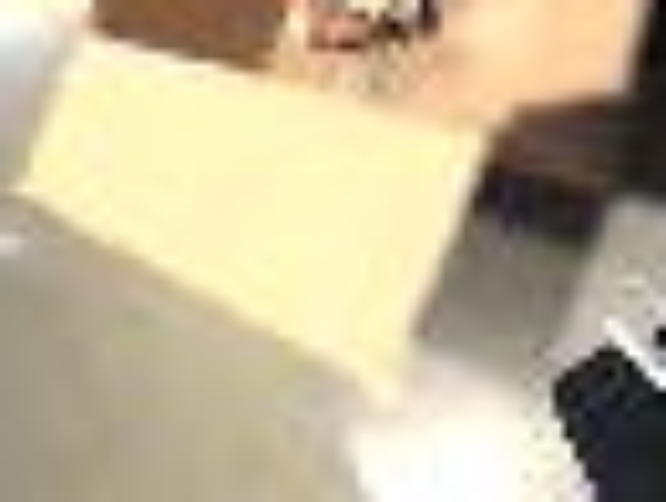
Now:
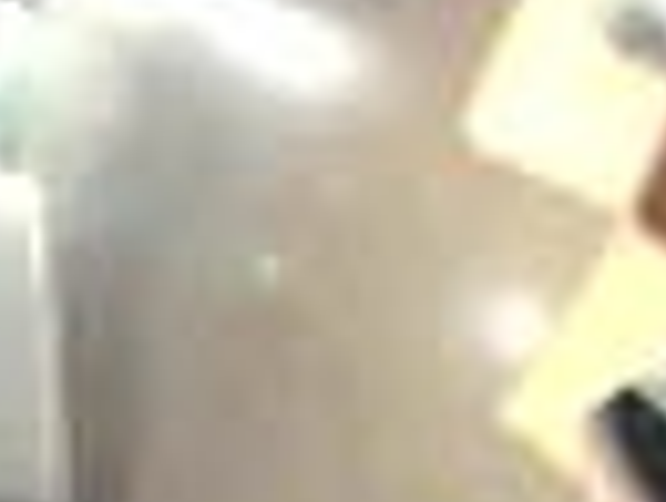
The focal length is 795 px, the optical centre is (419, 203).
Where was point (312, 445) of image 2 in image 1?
[41, 386]
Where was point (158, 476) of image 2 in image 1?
out of view
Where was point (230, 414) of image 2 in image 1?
out of view
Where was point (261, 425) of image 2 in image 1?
out of view
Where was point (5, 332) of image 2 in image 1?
out of view
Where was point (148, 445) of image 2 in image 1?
out of view
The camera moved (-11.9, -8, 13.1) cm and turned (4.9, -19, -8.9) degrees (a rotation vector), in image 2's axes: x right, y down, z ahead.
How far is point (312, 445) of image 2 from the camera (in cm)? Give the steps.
In image 1: (41, 386)
Lens distortion: too large to triangulate
Estimated depth ≈ 199.6 cm
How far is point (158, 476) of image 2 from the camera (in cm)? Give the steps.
In image 1: out of view, so can't triangulate
Estimated depth ≈ 248.3 cm
